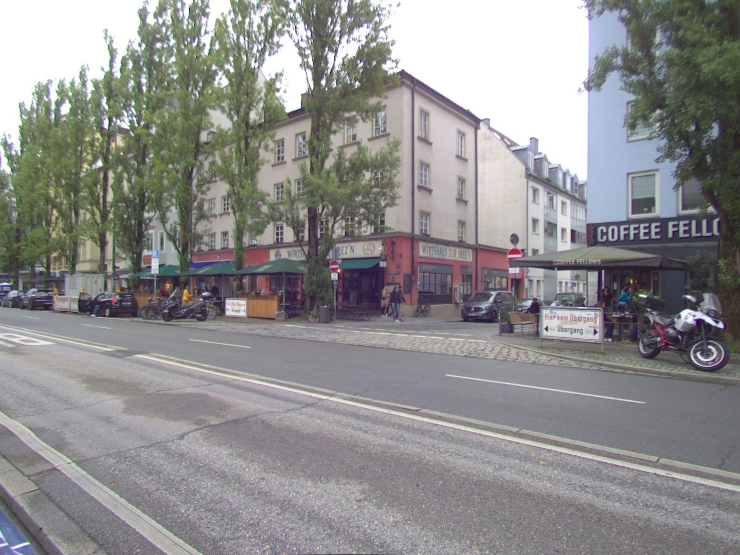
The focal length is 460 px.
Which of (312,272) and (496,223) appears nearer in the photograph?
(312,272)

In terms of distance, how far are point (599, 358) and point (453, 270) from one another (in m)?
21.1

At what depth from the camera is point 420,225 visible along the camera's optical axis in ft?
92.1

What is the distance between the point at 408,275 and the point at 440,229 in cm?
476

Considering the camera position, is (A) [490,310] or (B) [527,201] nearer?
(A) [490,310]

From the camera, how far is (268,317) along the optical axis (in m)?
23.3

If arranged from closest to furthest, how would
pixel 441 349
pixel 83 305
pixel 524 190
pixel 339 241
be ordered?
pixel 441 349 < pixel 339 241 < pixel 83 305 < pixel 524 190

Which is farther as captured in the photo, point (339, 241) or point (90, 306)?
point (90, 306)

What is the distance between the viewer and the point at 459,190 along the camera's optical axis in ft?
106

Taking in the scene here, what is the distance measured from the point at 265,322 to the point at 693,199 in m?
18.4

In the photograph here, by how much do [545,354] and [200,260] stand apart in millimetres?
35169

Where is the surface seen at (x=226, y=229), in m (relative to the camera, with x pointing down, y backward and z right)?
(-3.91, -37.83, -11.95)

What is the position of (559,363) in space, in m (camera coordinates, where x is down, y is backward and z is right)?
(1.78, -9.97, 4.00)

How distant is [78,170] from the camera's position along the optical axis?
141 feet

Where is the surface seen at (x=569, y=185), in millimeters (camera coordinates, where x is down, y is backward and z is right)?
(-9979, -52421, 22181)

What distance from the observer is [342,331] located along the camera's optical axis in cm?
1724

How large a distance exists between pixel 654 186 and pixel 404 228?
12.2 meters

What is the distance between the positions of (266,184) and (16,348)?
25943 millimetres

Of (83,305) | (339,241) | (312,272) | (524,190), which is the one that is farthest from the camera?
(524,190)

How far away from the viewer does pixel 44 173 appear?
159ft

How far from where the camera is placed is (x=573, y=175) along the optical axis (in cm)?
5407

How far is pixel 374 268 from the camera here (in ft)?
91.4

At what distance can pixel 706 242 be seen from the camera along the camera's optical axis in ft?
58.3
